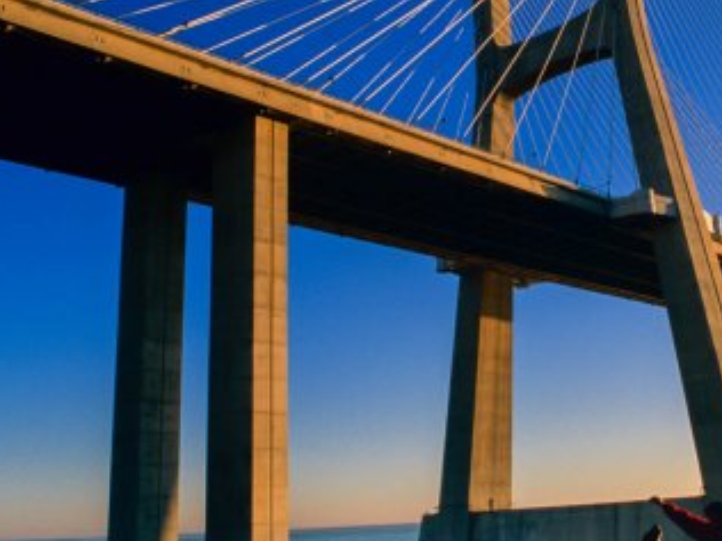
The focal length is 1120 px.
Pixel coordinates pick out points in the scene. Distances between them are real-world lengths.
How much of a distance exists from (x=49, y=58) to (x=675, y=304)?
23762mm

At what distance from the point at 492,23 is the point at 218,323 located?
75.9 ft

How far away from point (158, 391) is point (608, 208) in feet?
57.5

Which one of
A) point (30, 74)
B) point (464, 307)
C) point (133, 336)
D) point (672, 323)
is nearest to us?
point (30, 74)

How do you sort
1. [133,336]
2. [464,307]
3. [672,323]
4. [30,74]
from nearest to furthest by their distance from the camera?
1. [30,74]
2. [133,336]
3. [672,323]
4. [464,307]

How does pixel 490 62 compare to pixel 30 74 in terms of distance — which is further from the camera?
pixel 490 62

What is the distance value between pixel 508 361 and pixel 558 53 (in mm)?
13157

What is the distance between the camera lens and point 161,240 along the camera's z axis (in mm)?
33892

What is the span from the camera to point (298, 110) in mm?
30117

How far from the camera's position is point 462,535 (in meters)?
45.4

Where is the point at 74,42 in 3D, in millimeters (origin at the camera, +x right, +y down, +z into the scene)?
(-6316, -5093, 25455)

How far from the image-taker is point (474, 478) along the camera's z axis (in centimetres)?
4553

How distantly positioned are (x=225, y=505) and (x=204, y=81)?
10.4 metres

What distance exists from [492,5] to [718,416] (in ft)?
64.6

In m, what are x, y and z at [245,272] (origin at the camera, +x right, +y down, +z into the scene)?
(-2.83, 0.04, 28.42)

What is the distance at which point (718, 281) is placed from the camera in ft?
133

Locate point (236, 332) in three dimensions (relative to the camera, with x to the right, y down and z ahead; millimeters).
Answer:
(-3029, 1502, 28278)

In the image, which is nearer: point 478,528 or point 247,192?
point 247,192

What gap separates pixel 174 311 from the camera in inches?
1310

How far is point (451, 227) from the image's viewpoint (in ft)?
138

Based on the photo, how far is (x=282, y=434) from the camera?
2798 cm

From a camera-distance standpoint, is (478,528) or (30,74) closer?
(30,74)

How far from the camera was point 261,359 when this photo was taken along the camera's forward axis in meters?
27.9
